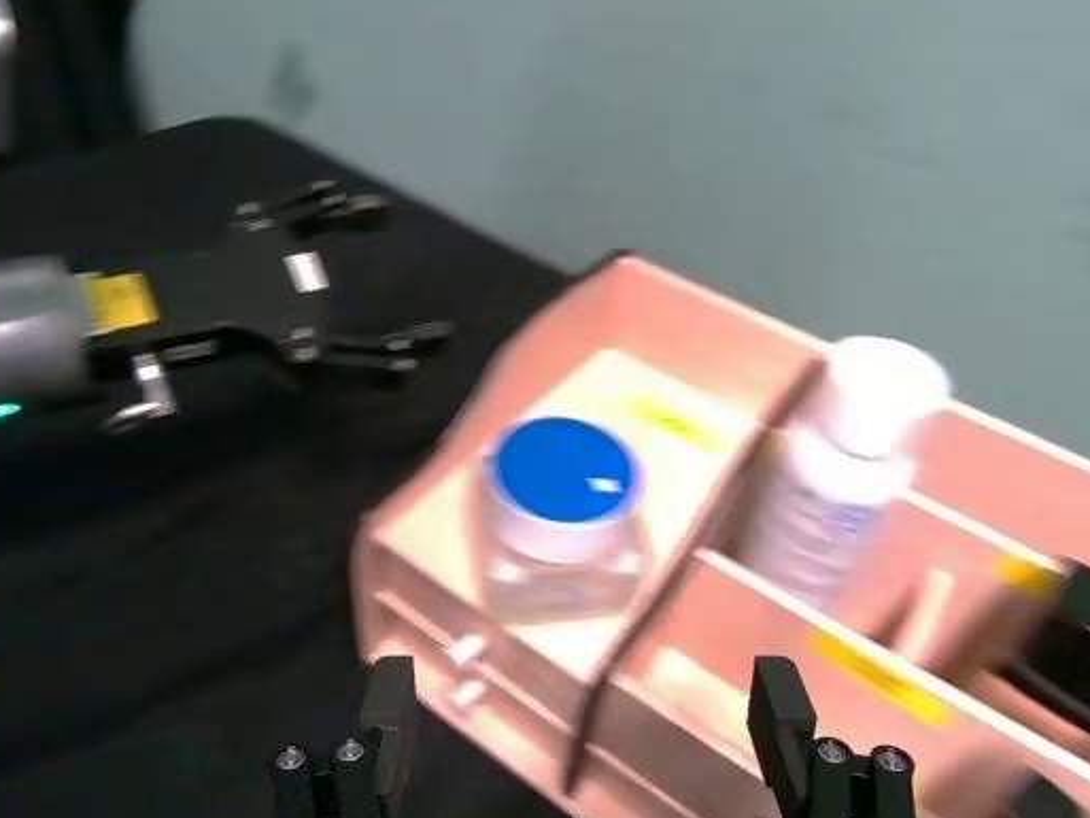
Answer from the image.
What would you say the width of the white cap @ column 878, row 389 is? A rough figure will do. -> 4 cm
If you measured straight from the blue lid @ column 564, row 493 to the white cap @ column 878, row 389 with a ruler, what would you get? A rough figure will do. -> 10 cm
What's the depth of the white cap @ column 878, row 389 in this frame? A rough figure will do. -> 26 cm
